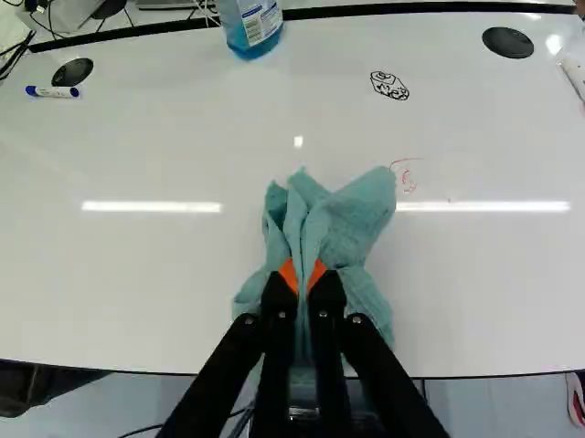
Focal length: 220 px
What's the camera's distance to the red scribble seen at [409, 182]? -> about 289 mm
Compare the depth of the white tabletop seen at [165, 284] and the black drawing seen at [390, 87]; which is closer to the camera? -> the white tabletop
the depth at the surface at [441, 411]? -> about 787 mm
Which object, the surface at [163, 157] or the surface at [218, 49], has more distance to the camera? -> the surface at [218, 49]
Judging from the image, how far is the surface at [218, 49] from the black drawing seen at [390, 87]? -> about 325 mm
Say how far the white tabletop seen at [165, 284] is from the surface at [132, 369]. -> about 93 mm
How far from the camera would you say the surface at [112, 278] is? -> about 265 mm
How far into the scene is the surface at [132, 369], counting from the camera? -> about 232 mm
